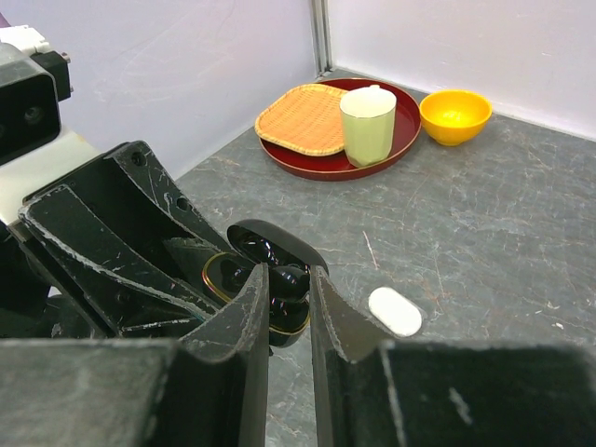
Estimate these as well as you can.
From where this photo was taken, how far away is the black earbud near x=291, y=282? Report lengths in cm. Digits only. 14.9
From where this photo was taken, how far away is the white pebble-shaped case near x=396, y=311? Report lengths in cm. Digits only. 41.9
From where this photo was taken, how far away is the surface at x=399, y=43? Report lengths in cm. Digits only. 75.4
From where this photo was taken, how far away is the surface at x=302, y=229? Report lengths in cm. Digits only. 54.9
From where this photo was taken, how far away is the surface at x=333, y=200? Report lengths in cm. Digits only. 57.7
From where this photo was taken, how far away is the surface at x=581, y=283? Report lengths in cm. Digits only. 42.9
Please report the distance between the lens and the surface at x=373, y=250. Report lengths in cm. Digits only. 50.5
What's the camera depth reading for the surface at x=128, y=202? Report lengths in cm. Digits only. 19.4
